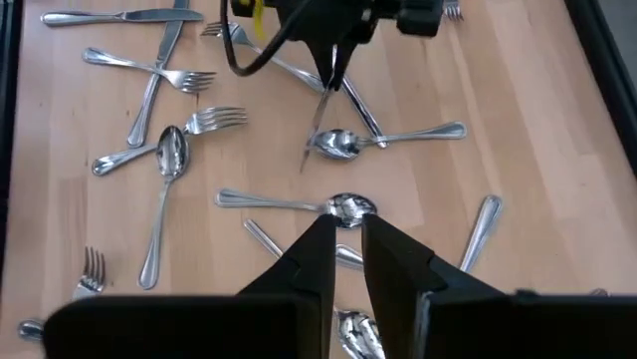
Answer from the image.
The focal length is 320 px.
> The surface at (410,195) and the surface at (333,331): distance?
16.5 cm
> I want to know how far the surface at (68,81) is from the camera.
41.1 cm
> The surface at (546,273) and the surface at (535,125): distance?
16.8 cm
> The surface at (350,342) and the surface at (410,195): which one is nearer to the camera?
the surface at (350,342)
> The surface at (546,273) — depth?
33.8 cm
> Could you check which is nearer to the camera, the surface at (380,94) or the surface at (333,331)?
the surface at (333,331)
